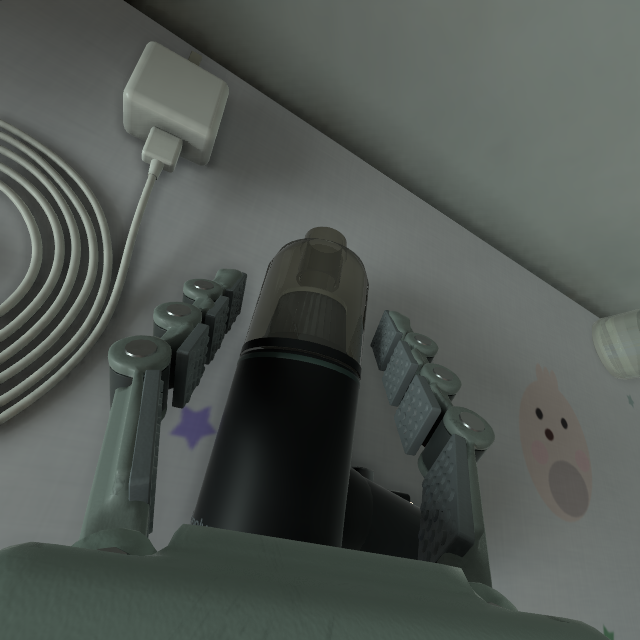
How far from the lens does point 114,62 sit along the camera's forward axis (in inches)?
7.28

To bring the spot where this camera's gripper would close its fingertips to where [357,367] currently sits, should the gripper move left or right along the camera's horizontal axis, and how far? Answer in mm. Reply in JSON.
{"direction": "right", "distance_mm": 20}

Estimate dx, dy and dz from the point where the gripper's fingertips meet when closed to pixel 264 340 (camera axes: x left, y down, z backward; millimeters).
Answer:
(19, 6, 19)

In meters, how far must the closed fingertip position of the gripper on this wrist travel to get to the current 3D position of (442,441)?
0.075

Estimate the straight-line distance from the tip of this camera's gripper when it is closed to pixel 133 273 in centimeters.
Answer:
9.0

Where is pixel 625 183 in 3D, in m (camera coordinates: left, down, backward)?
(-0.266, -0.119, -0.278)

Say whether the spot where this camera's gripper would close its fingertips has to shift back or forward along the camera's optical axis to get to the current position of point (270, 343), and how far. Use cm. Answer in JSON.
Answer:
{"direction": "back", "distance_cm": 2.2}

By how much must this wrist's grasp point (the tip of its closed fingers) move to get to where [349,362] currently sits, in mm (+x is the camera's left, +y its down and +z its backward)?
(-16, 15, 17)

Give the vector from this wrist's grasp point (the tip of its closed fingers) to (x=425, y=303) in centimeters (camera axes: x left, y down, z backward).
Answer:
(-8.9, -1.6, -10.7)

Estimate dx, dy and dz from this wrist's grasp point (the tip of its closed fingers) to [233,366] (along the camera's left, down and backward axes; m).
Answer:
(0.041, 0.021, -0.015)

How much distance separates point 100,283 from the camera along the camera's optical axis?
14.6 cm

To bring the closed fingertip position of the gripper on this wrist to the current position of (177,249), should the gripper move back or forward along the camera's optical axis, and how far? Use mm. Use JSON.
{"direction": "forward", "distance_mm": 19}

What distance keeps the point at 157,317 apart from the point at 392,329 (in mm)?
97

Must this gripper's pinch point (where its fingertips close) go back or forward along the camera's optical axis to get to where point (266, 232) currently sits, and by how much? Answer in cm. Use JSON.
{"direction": "forward", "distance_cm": 5.1}

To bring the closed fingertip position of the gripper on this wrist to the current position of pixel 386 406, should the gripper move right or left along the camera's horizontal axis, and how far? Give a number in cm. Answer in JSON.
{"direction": "right", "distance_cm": 4.7}

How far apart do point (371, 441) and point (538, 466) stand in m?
0.172

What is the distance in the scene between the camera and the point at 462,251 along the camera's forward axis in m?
0.308

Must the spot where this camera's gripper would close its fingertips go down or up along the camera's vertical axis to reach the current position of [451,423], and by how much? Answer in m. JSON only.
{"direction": "down", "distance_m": 0.028}

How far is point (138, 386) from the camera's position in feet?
0.247

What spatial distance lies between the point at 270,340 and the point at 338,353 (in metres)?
0.028
